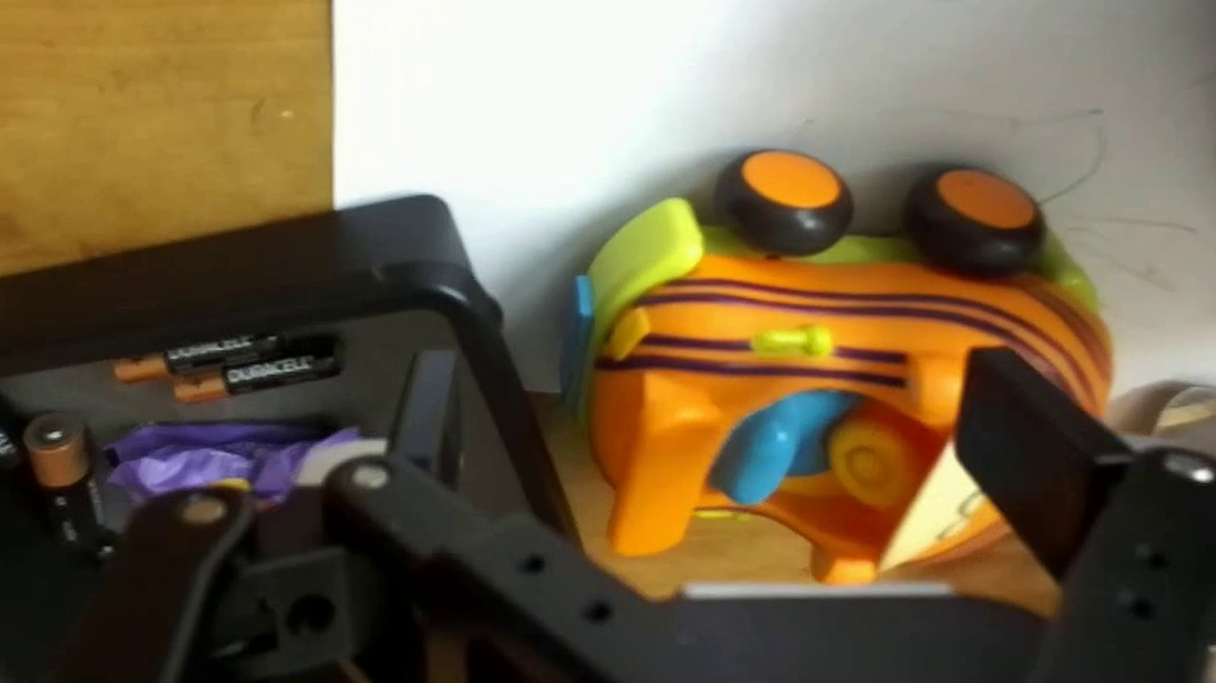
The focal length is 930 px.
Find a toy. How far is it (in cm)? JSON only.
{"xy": [773, 336], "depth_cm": 18.3}
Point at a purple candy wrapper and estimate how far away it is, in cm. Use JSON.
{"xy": [174, 457], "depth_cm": 24.4}
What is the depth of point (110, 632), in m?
0.09
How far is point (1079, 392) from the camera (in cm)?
18.8
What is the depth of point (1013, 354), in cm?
15.0
